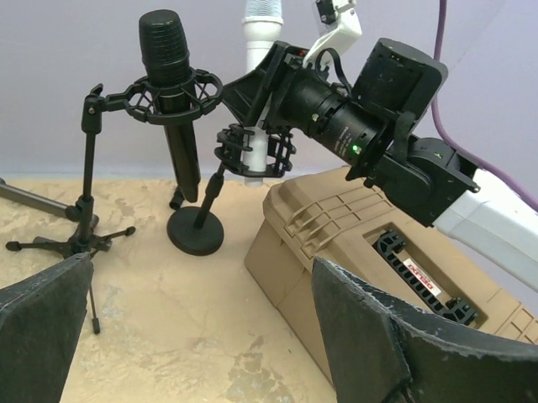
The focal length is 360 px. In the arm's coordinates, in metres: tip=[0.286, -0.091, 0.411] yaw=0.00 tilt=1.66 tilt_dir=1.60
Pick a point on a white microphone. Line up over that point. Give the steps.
White microphone: at (262, 25)
Going straight down, the gripper lands: below the picture
Gap right in the picture ≈ 0.058 m
Gap up in the picture ≈ 0.356 m
Picture right, in the arm's axes = (cos(yaw), sin(yaw)) = (cos(0.00), sin(0.00)) = (1.000, 0.000)
Picture up, in the arm's axes = (-sin(yaw), cos(yaw)) = (0.000, 1.000)
Move = gap right * picture right + gap up * picture up = 0.058 * (1.000, 0.000) + 0.356 * (0.000, 1.000) = (0.058, 0.356) m
Target = tip + move = (0.286, -0.091) + (0.058, 0.356) = (0.344, 0.265) m
Distance to move = sqrt(0.058^2 + 0.356^2) = 0.361 m
Lined up before moving (within 0.02 m)? 0.361 >= 0.02, so no
